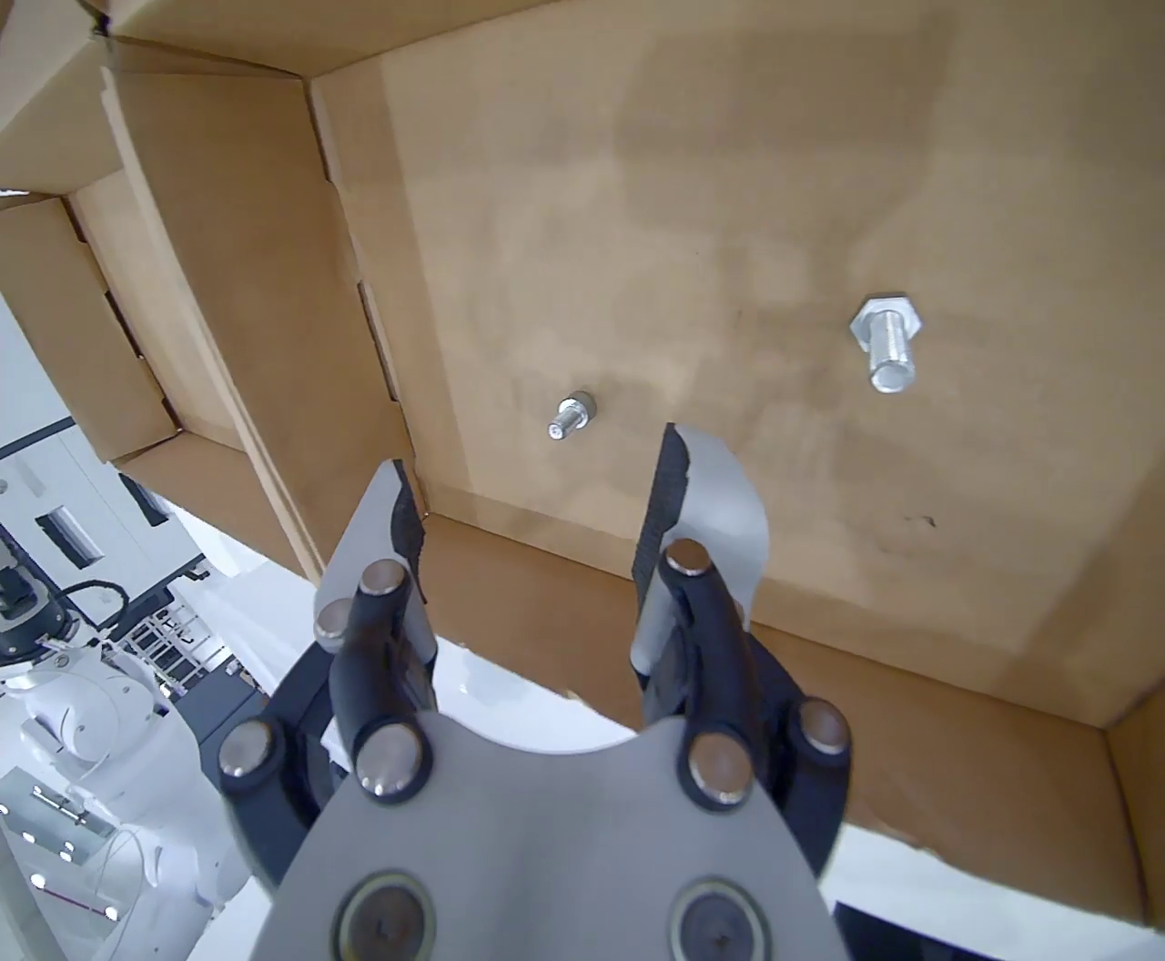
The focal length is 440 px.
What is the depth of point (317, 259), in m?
0.166
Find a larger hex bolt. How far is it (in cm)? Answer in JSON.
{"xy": [889, 351], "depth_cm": 8.4}
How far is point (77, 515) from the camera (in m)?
0.721
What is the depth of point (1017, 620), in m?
0.126
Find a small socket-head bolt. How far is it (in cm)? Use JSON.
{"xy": [571, 415], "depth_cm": 15.7}
